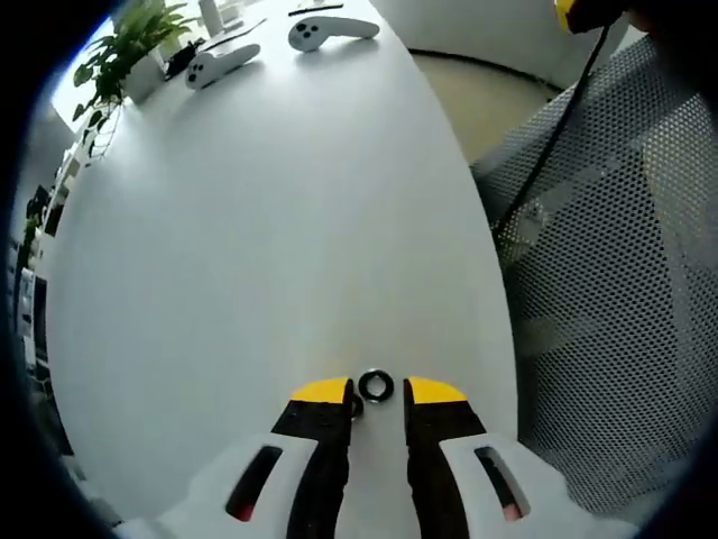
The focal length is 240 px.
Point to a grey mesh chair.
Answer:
[606, 258]

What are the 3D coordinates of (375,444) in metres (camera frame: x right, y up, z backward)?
(0.001, -0.099, -0.113)

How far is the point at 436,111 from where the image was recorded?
17.2 centimetres

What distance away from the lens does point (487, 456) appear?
1.97 inches

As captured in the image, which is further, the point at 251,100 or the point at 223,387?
the point at 251,100

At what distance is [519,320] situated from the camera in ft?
0.440

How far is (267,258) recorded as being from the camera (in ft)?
0.458

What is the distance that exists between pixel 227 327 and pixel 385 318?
101 mm

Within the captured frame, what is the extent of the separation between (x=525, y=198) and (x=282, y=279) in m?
0.167

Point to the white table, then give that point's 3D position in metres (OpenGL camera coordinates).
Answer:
[281, 225], at (-0.061, 0.032, -0.145)

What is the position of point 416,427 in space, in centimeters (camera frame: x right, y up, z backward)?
(1.5, -5.2, -6.8)

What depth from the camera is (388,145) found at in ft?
0.526

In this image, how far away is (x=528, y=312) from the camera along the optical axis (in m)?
0.133

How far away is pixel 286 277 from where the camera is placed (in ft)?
0.448

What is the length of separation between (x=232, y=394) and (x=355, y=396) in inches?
3.20

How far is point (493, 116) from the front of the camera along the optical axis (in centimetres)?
112.4

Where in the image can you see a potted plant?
[123,45]

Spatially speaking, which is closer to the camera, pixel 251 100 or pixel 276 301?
pixel 276 301

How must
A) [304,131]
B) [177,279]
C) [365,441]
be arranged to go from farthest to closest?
1. [304,131]
2. [177,279]
3. [365,441]

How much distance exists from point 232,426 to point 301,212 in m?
0.152
